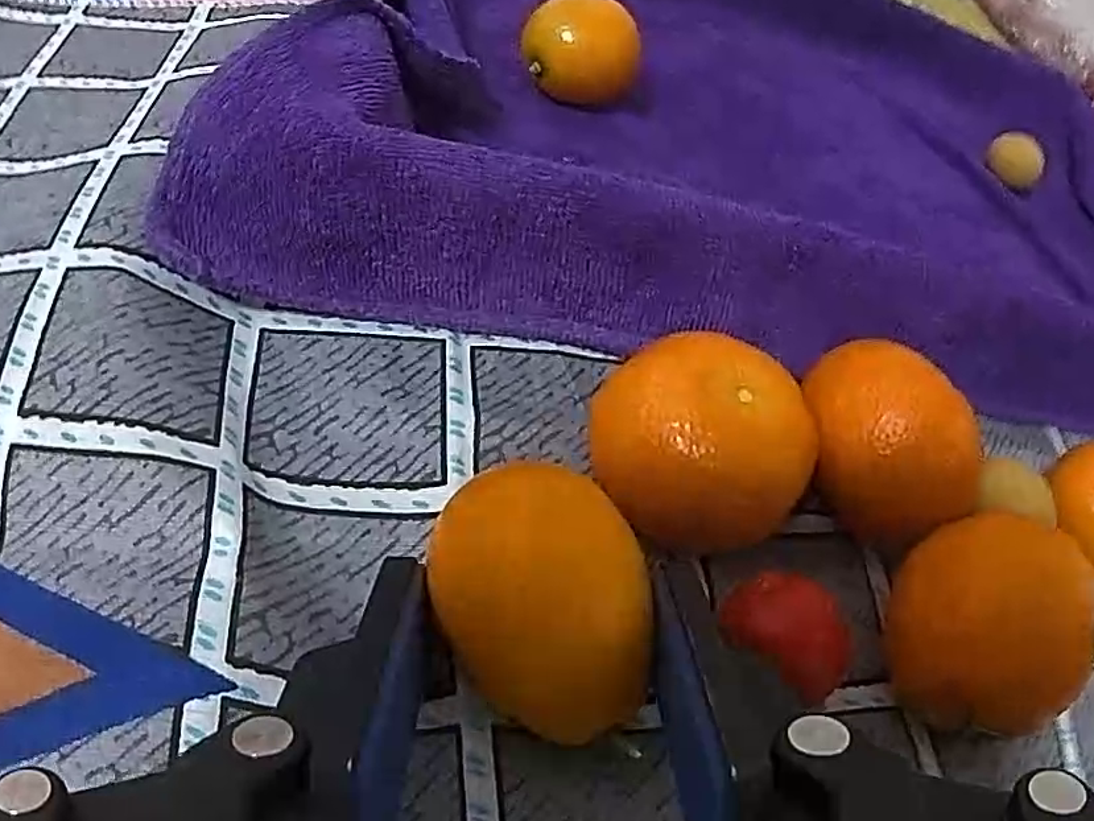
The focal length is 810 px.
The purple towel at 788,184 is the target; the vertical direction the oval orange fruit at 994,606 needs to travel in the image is up.
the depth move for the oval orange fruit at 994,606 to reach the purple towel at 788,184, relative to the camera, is farther
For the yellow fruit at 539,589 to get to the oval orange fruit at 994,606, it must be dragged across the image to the right.
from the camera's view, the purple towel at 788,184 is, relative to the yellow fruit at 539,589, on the right.
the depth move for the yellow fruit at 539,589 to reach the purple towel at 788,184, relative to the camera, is farther
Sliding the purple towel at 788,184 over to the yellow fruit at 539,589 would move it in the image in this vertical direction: down.
